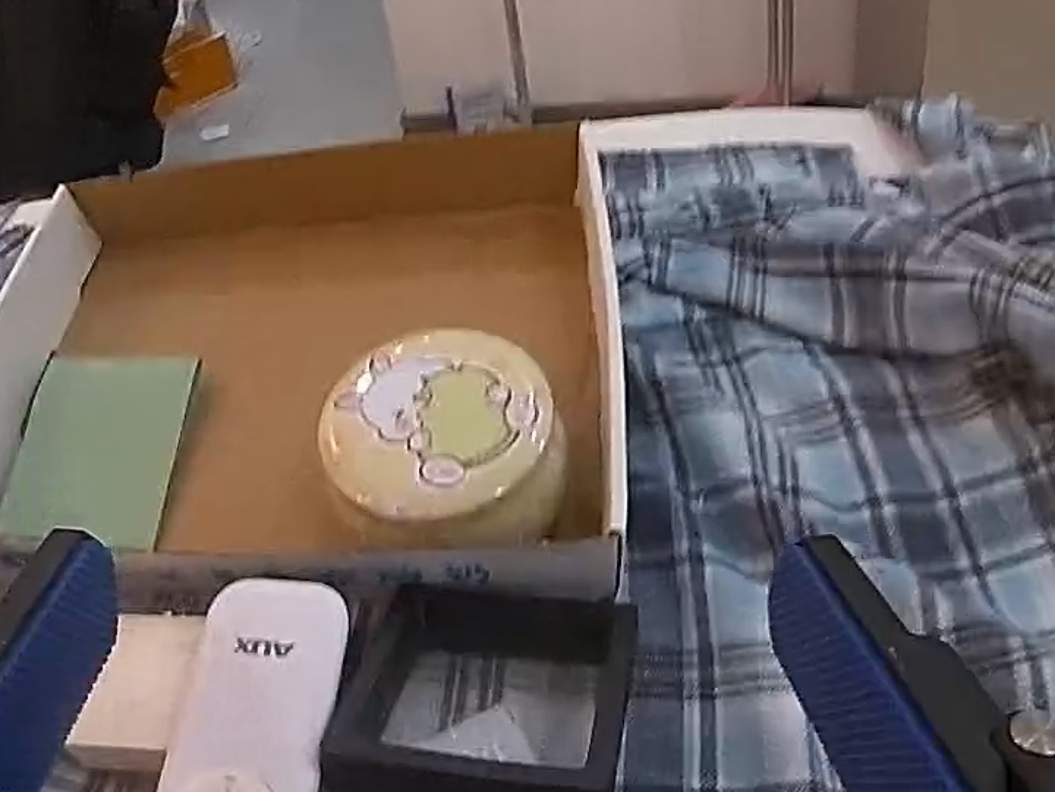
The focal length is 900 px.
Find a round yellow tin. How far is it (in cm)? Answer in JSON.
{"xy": [441, 439], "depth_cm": 25.0}
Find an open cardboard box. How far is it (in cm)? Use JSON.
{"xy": [295, 270], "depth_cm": 38.1}
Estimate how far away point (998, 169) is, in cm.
33.2
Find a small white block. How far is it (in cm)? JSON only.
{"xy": [134, 681], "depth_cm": 23.3}
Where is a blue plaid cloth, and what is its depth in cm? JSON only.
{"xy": [925, 431], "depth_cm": 27.7}
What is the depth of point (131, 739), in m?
0.22
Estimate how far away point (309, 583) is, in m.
0.24
